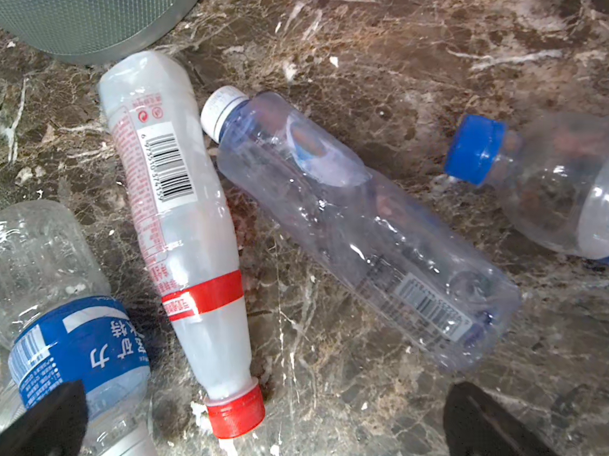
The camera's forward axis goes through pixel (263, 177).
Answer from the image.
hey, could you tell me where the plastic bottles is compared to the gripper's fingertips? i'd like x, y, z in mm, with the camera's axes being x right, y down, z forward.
49, -36, 71
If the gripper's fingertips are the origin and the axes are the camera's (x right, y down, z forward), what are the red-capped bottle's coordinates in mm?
-41, -36, 96
